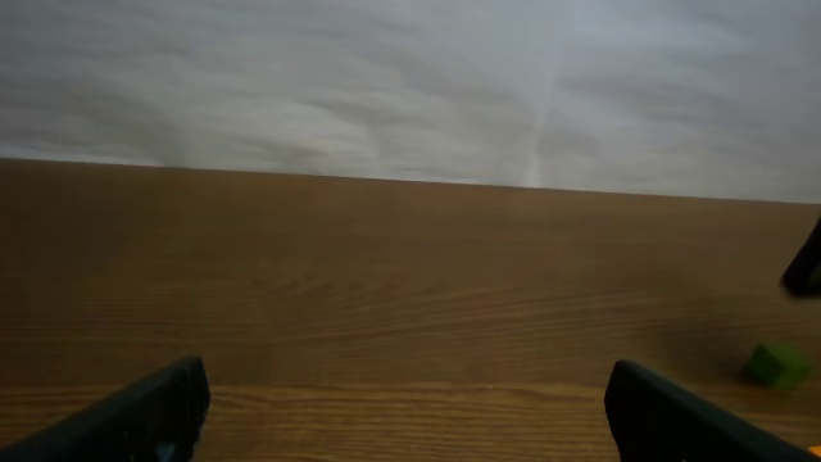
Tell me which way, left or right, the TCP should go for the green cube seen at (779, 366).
right
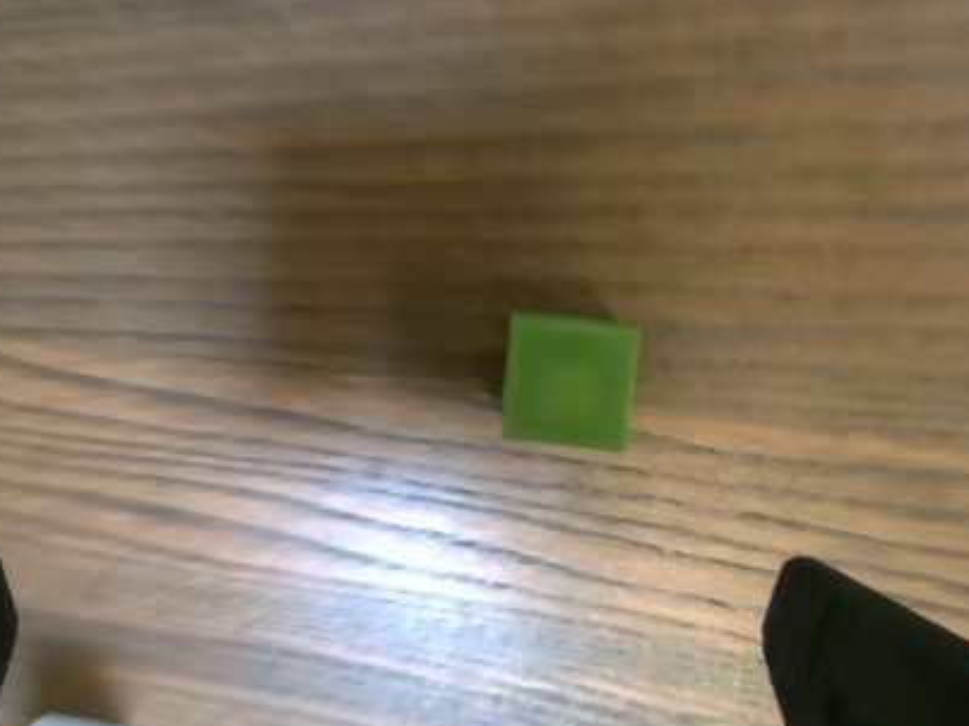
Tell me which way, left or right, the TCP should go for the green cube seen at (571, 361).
right
